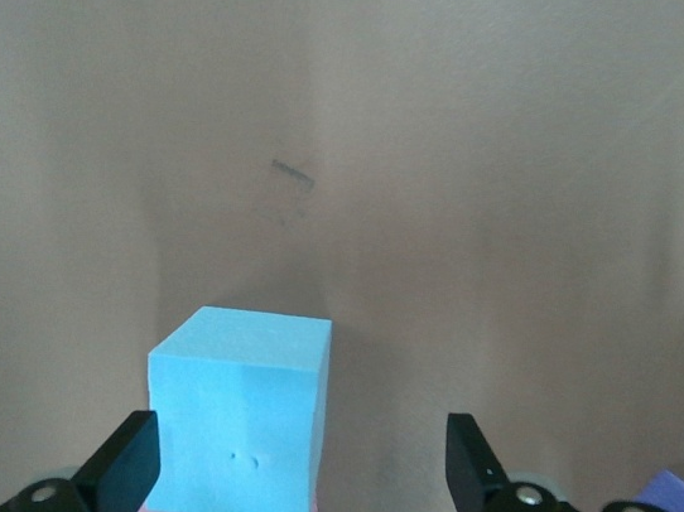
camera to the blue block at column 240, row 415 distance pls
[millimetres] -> It's about 164 millimetres away.
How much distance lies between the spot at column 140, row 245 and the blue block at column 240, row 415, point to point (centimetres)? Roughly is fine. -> Around 10 centimetres.
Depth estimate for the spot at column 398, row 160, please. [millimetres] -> Depth: 204 millimetres.
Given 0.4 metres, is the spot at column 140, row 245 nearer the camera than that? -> yes
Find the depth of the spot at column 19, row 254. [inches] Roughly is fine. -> Looks like 9 inches.
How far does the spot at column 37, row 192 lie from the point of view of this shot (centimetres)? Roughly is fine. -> Looks like 21 centimetres.
